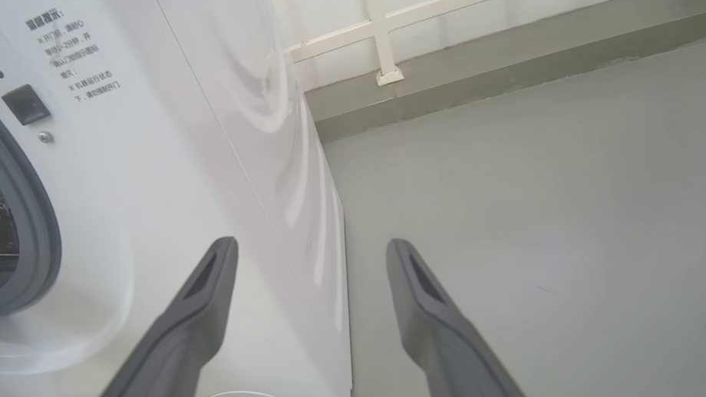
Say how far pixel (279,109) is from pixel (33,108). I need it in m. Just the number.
0.27
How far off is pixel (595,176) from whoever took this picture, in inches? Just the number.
29
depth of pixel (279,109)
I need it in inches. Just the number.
18
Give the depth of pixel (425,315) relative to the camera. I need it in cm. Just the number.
8
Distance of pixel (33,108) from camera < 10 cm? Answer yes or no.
no
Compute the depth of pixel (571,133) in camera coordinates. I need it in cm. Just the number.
84
